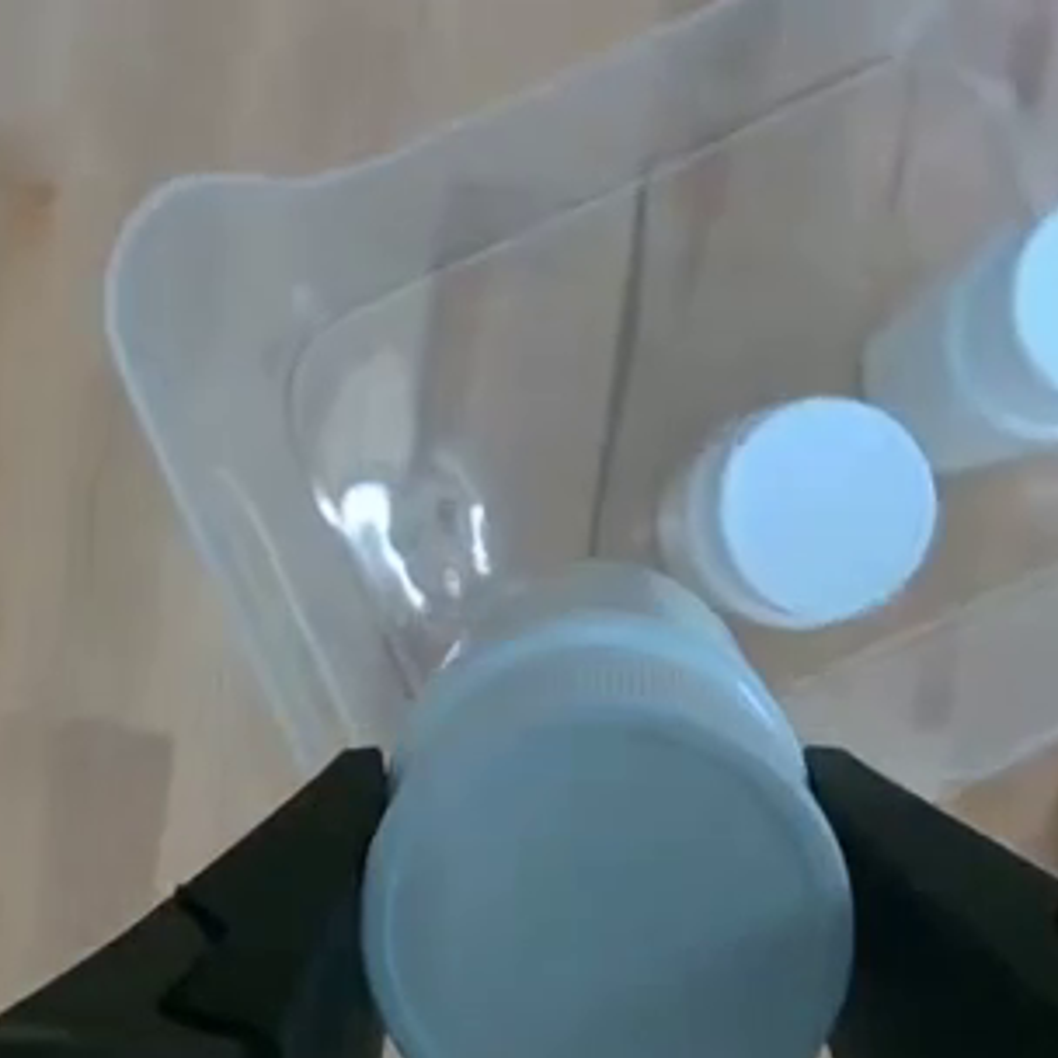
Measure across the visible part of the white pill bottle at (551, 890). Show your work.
Physical size ~ 3.5 cm
Endpoints: (367, 964), (809, 787)
Size in the image = sqrt((809 - 367)**2 + (964 - 787)**2) = 476 px
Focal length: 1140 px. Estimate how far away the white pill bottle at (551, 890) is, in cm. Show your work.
Distance = focal length * physical size / size in the image = 1140 * 3.5 / 476 = 8.4 cm
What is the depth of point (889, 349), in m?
0.244
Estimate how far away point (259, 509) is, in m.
0.262
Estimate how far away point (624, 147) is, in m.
0.258
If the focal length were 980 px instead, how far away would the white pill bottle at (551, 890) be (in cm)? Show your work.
Distance = focal length * physical size / size in the image = 980 * 3.5 / 476 = 7.2 cm
